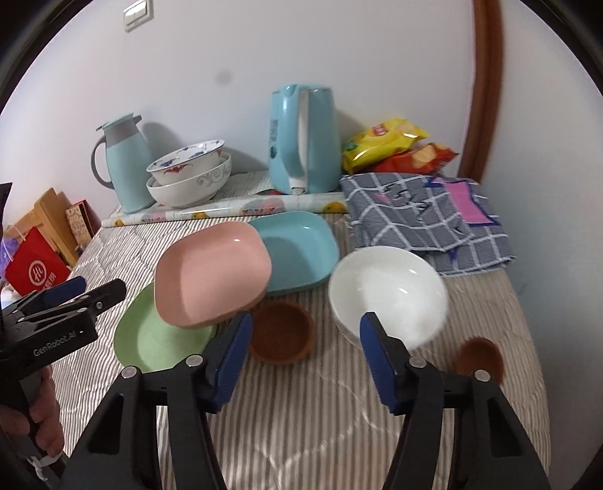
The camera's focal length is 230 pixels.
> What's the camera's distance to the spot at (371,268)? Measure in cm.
roughly 25.3 cm
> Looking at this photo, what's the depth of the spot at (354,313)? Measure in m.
roughly 0.232 m
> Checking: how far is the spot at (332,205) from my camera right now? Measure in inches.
roughly 14.7 in
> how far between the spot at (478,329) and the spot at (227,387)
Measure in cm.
roughly 29.4 cm
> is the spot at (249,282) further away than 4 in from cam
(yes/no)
yes
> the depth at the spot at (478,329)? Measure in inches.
roughly 8.8 in
